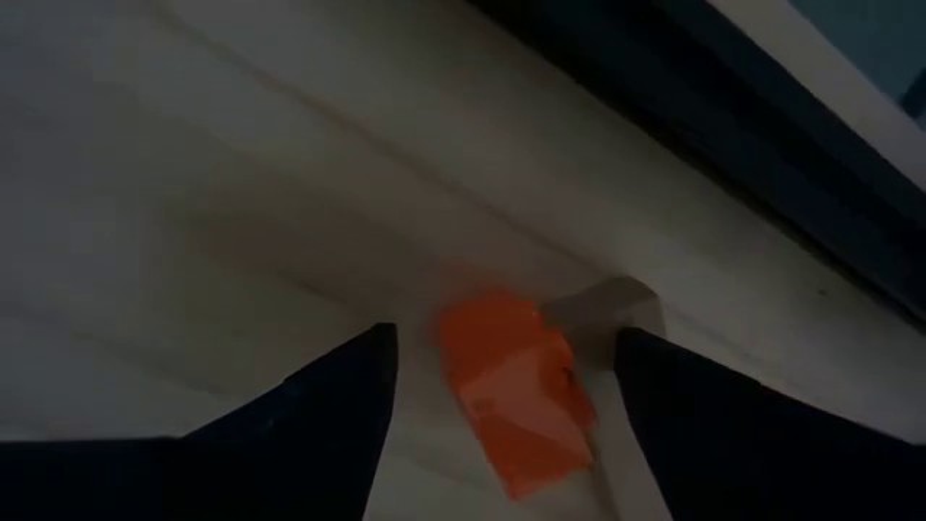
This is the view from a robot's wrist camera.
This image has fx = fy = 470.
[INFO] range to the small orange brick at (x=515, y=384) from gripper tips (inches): 0.8
